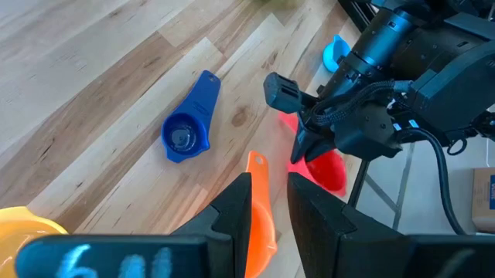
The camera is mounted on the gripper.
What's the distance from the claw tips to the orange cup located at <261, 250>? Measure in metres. 0.190 metres
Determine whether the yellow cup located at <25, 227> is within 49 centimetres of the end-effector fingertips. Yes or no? yes
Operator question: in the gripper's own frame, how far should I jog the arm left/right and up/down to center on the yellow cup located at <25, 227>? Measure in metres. left 0.183 metres, down 0.073 metres
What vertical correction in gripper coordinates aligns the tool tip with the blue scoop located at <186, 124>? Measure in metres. down 0.028 metres
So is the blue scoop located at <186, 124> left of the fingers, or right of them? left
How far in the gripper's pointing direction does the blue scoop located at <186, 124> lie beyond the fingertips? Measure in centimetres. 18.9 centimetres
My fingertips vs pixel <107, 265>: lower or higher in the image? higher
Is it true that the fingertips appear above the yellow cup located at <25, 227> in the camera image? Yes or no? yes
